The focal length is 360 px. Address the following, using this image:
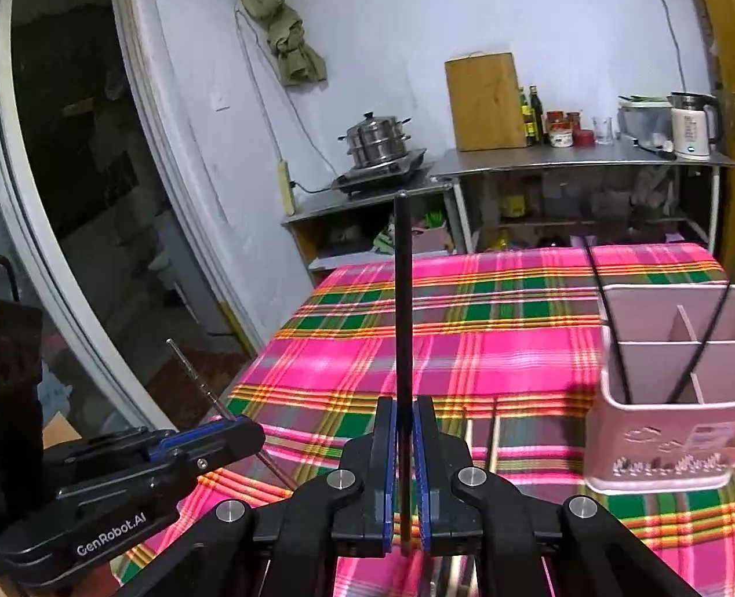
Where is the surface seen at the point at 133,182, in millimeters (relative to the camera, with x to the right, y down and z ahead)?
(-2081, -1036, 2529)

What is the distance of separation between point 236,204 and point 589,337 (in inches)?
50.24

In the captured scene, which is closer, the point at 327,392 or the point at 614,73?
the point at 327,392

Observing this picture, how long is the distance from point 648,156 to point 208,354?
242.3cm

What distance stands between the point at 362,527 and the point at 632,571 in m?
0.06

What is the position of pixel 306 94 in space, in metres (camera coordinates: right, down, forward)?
(-0.337, -1.062, 1.622)

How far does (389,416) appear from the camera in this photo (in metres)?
0.10

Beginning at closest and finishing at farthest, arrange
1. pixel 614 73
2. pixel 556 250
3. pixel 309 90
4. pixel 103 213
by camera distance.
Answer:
pixel 556 250, pixel 614 73, pixel 309 90, pixel 103 213

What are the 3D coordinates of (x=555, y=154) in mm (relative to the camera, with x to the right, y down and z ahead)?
(671, -540, 1097)

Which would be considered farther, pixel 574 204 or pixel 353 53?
pixel 353 53

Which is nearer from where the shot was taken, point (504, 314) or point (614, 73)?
point (504, 314)

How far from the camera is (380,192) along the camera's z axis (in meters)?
1.31

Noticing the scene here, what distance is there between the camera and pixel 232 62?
117.8cm

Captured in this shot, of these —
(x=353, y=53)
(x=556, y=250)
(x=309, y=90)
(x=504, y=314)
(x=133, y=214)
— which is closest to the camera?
(x=504, y=314)

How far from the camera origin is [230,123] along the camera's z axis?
4.015ft

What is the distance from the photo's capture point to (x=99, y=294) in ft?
7.84

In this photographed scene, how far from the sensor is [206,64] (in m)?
1.08

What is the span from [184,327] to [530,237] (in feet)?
8.01

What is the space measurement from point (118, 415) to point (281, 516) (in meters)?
1.26

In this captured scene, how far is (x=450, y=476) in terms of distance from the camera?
0.254 feet

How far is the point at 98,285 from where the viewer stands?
2.38m

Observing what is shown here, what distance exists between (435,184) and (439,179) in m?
0.03

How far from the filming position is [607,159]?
36.78 inches
